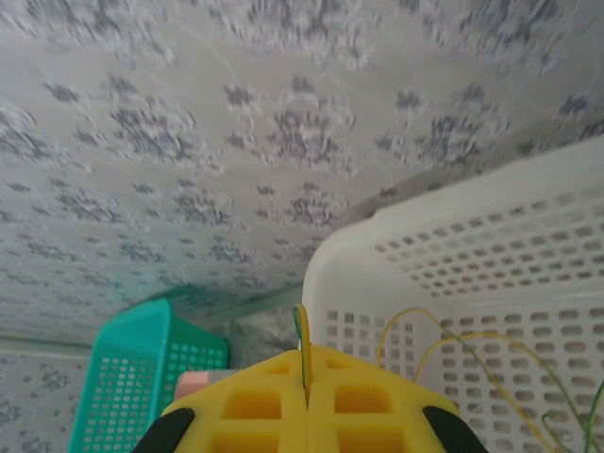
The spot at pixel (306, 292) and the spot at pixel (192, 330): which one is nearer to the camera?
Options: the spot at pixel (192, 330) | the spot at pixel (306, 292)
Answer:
the spot at pixel (306, 292)
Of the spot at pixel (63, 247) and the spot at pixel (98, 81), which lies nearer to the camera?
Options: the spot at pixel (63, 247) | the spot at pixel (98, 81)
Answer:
the spot at pixel (98, 81)
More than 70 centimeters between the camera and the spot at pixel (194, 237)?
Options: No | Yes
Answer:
No
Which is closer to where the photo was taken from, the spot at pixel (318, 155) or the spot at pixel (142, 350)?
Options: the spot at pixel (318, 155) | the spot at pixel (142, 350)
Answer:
the spot at pixel (318, 155)
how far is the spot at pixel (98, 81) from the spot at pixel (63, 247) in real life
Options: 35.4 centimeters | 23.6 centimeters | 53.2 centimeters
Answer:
23.6 centimeters
